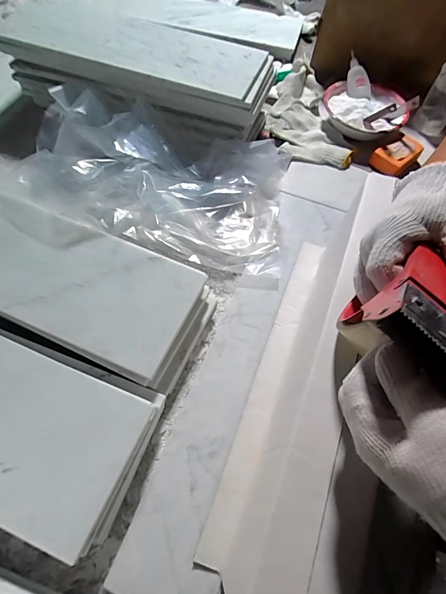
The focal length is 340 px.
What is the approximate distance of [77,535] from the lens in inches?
12.44

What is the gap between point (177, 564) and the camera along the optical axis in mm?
357

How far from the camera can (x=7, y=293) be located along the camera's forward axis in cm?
43.4

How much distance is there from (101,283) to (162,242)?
127 mm

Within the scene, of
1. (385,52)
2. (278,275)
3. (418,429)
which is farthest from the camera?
(385,52)

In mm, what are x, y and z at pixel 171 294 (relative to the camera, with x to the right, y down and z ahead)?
(-67, -1, 439)

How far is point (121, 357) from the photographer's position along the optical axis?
40.4 cm

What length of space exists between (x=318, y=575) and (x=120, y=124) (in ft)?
1.996

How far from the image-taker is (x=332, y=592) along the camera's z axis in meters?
0.222

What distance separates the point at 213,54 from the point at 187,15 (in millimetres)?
415

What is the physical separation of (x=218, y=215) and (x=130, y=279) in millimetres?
220

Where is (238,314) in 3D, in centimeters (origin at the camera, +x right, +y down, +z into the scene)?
(2.3, 2.8, 49.8)

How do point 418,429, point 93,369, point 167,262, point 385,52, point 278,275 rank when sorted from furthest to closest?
point 385,52 > point 278,275 > point 167,262 > point 93,369 > point 418,429

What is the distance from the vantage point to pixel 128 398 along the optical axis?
37.9 cm

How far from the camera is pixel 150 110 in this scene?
0.603 meters

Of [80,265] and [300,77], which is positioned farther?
[300,77]

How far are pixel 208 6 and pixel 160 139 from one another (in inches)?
24.29

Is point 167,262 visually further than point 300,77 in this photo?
No

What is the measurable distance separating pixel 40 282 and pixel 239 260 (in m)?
0.284

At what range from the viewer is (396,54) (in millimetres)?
711

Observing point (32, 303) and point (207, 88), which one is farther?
point (207, 88)

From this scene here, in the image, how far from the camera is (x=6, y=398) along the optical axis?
38.0 centimetres

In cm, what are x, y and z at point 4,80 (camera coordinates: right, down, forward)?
(-47.6, -47.2, 76.0)
